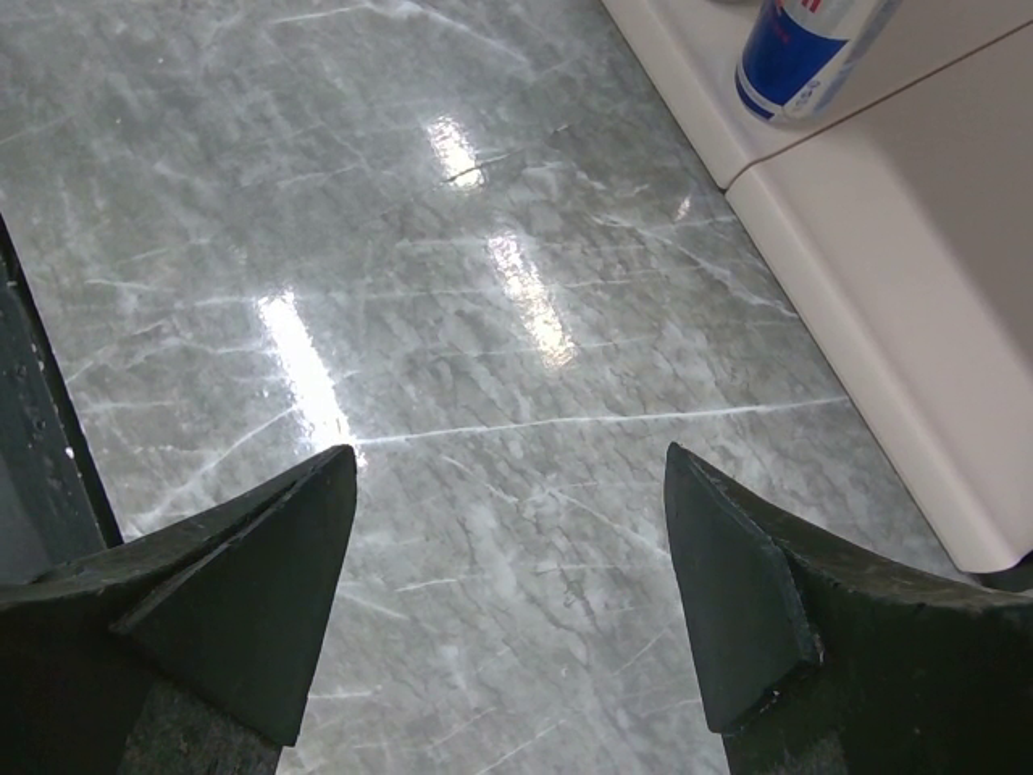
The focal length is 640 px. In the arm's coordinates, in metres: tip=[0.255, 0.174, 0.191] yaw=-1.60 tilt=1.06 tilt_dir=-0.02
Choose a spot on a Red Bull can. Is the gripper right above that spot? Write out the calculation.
Red Bull can: at (804, 47)
Going straight down, the gripper lands at: (527, 485)
Gap right in the picture: about 0.124 m
Gap up in the picture: about 0.187 m
Picture right, in the arm's axes = (cos(yaw), sin(yaw)) = (cos(-1.60), sin(-1.60)) = (-0.029, -1.000)
Picture up, in the arm's axes = (-sin(yaw), cos(yaw)) = (1.000, -0.029)
Move = gap right * picture right + gap up * picture up = 0.124 * (-0.029, -1.000) + 0.187 * (1.000, -0.029) = (0.183, -0.129) m
New position = tip + move = (0.255, 0.174) + (0.183, -0.129) = (0.438, 0.045) m
Distance to move = sqrt(0.183^2 + (-0.129)^2) = 0.224 m
Lined up (within 0.02 m)? 0.224 >= 0.02, so no
